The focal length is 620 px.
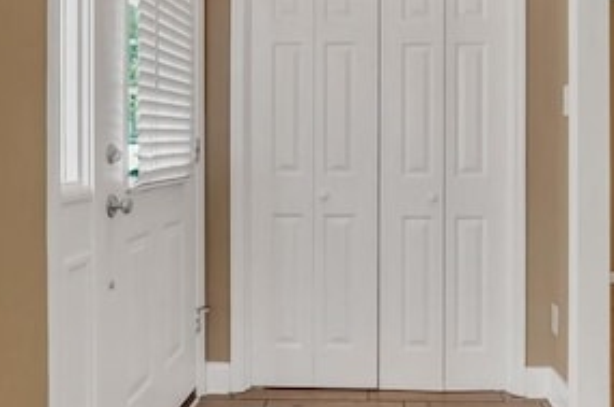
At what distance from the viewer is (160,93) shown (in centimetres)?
236

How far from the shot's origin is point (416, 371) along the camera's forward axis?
2.93m

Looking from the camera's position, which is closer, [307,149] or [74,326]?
[74,326]

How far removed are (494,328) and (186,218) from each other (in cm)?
147

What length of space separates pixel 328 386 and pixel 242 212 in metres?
0.91

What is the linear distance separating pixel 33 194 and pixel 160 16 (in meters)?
1.04

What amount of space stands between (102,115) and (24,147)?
0.41 metres

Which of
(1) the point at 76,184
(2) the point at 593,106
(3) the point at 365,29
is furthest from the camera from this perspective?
(3) the point at 365,29

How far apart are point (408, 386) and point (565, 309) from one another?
0.84 metres

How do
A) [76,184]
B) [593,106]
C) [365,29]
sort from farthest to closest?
[365,29] > [593,106] > [76,184]

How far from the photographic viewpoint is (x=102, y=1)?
187cm

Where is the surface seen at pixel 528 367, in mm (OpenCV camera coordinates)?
(1011, 735, 2779)

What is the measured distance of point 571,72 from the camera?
92.8 inches

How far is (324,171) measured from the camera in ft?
9.54

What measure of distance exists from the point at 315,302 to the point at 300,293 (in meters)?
0.08

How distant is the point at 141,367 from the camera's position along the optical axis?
229cm

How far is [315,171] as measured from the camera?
2913 mm

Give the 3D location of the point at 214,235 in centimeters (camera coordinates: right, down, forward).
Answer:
(-41, 14, 297)

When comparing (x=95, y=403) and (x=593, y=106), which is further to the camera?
(x=593, y=106)

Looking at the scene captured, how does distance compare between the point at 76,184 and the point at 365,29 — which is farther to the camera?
the point at 365,29

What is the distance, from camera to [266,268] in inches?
117

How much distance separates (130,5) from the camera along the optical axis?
2.04 meters

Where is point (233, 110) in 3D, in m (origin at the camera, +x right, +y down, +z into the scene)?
(-0.32, -0.43, 2.90)
